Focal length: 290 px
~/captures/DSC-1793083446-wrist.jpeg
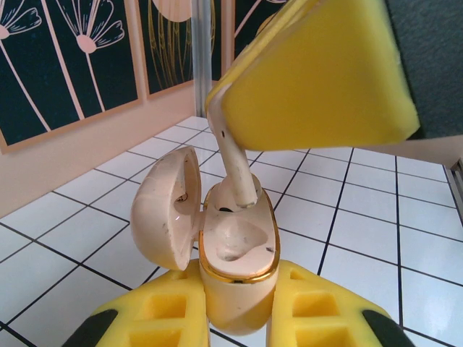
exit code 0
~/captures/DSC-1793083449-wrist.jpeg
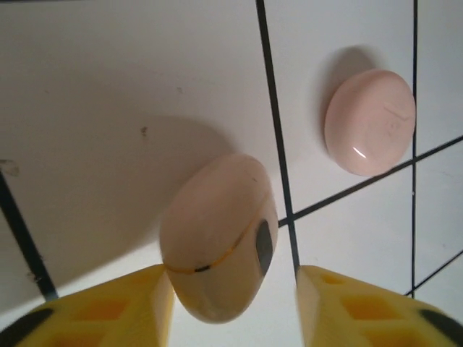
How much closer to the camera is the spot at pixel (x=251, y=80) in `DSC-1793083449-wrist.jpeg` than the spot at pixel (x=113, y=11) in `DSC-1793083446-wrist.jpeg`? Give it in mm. 463 mm
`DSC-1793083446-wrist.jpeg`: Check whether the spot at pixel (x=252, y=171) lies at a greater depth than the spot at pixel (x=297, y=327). yes
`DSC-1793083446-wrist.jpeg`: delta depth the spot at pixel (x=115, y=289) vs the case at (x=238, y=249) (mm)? about 283 mm
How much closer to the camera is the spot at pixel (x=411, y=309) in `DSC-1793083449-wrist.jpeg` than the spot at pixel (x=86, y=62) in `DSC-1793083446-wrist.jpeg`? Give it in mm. 488 mm
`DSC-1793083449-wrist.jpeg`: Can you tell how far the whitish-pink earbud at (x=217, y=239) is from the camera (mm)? about 76 mm
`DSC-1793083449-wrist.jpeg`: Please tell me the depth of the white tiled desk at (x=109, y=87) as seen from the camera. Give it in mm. about 90 mm
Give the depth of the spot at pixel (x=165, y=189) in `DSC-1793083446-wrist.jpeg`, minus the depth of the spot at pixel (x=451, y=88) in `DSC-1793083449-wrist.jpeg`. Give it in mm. -104 mm
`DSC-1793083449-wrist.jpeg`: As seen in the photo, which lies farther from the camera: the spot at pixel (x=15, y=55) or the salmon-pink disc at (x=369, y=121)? the salmon-pink disc at (x=369, y=121)
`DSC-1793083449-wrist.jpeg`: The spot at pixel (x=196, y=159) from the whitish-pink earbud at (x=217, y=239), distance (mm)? about 41 mm
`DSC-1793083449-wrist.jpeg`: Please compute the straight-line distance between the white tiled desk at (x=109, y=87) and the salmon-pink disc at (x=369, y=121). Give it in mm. about 102 mm
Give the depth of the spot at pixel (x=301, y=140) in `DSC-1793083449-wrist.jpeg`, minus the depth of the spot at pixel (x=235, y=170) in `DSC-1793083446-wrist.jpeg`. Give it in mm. 59 mm
